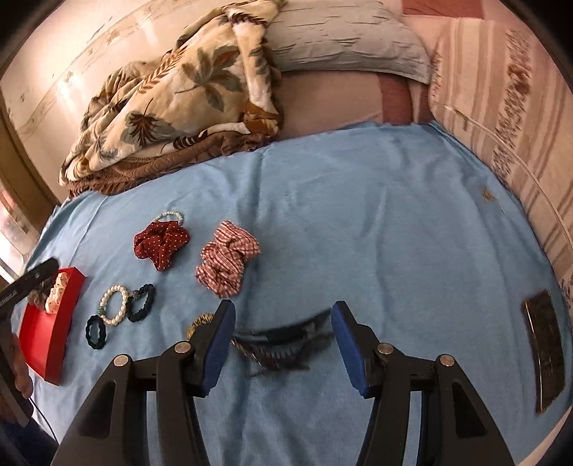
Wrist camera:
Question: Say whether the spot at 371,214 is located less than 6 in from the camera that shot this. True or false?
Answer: false

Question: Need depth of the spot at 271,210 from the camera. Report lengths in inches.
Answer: approximately 12.2 in

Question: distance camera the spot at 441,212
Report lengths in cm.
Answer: approximately 24.9 cm

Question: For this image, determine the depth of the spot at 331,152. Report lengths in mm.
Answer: approximately 377 mm

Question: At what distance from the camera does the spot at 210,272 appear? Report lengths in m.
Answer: approximately 0.218 m

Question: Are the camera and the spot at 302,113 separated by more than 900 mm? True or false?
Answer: false

